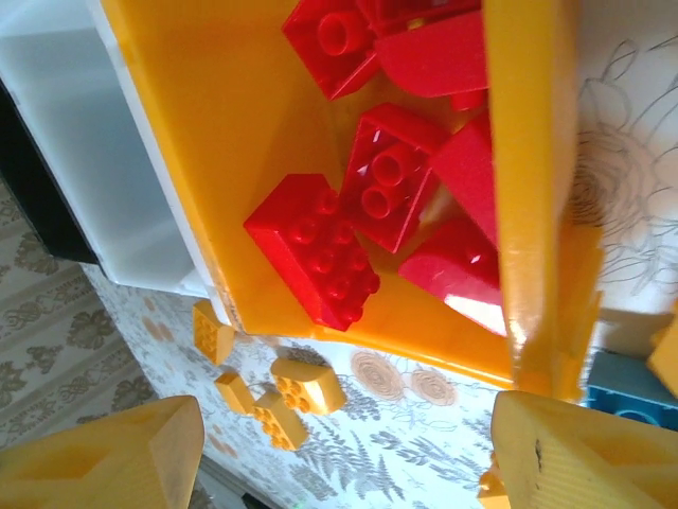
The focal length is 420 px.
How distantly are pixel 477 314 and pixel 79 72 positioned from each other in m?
0.228

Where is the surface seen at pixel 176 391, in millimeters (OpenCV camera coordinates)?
(-237, 196, 587)

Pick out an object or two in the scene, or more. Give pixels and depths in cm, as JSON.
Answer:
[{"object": "orange bin", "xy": [224, 127], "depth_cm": 14.5}]

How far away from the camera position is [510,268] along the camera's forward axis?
3.37 inches

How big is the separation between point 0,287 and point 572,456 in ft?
2.388

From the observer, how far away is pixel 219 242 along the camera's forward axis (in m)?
0.152

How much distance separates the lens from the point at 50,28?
199 millimetres

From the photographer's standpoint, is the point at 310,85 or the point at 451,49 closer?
the point at 451,49

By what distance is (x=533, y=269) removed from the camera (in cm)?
8.3

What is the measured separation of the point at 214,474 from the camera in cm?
70.2

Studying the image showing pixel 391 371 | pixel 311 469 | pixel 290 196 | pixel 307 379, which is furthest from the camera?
pixel 311 469

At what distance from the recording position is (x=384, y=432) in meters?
0.295

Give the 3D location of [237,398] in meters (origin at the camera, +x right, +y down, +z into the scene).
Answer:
(-0.103, 0.142, 0.408)

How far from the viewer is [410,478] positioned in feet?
0.999

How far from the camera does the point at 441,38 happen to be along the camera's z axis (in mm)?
111

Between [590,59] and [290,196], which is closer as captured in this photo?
[590,59]

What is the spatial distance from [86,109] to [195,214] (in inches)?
5.02

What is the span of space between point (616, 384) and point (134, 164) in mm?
260
